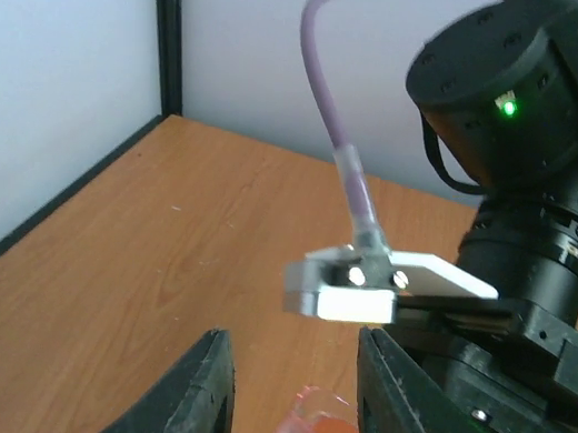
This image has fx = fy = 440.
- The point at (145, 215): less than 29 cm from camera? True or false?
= false
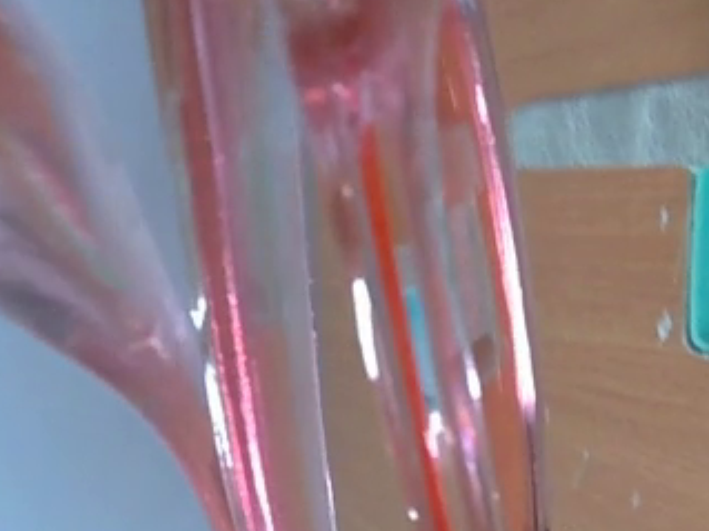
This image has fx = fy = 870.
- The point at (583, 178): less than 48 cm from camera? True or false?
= true
